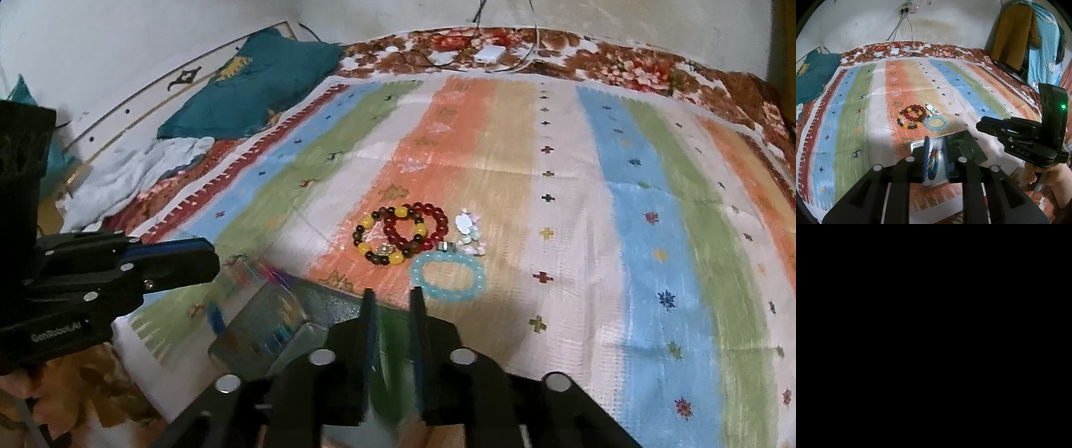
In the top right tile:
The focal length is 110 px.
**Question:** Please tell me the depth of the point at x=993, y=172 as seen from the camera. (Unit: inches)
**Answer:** I'd estimate 2.4 in.

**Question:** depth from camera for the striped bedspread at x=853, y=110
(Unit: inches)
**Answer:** Approximately 11.5 in.

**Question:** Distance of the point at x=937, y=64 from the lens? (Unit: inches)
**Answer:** About 27.5 in.

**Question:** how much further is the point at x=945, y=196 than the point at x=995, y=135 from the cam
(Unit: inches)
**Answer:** The point at x=945, y=196 is 1.2 in farther back.

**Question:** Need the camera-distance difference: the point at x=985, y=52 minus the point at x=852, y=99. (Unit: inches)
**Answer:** The gap is 29.6 in.

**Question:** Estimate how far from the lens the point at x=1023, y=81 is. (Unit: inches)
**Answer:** That's 32.9 in.

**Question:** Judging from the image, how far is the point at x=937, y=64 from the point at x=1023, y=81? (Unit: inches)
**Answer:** I'd say 38.0 in.

